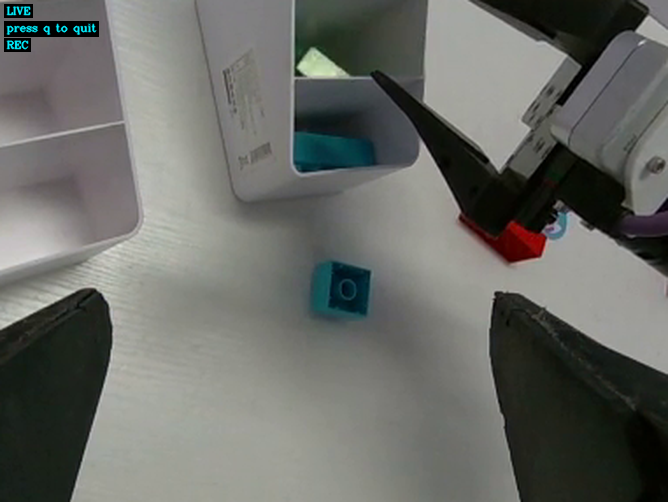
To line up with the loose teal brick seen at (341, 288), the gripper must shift right.
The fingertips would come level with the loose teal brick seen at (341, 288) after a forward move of 17.4 centimeters.
